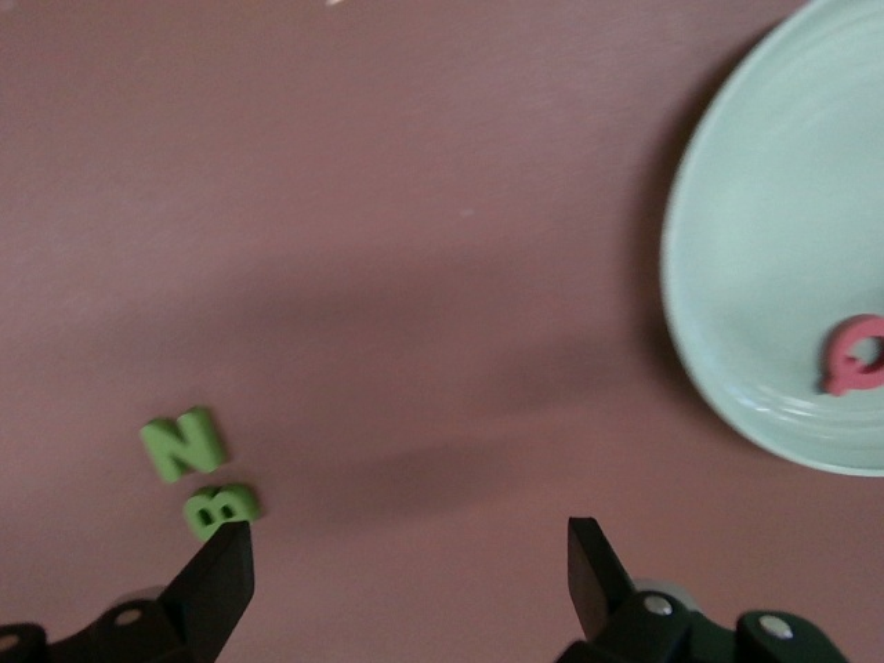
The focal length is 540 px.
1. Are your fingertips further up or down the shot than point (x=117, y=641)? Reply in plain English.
The fingertips are further up in the shot.
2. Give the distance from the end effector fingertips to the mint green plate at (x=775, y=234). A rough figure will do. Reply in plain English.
The separation between the fingertips and the mint green plate measures 189 millimetres.
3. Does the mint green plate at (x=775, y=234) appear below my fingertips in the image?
No.
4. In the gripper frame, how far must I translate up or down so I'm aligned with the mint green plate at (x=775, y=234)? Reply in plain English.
For the arm to point straight at the mint green plate at (x=775, y=234), its up/down shift in the gripper's frame is 94 millimetres up.
